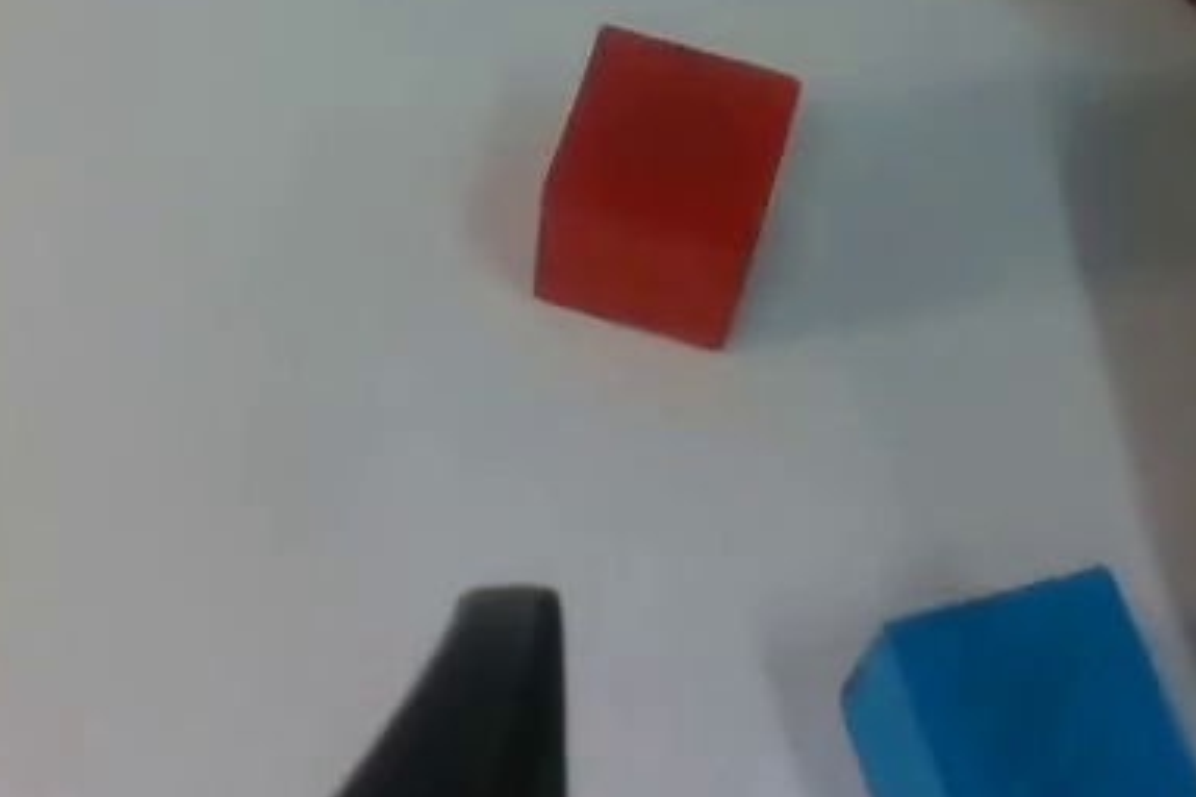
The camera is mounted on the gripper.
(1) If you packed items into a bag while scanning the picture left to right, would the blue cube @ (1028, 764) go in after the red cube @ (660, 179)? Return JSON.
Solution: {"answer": "yes"}
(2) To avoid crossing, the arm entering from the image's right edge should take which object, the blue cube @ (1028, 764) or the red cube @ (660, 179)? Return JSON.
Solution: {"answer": "the blue cube"}
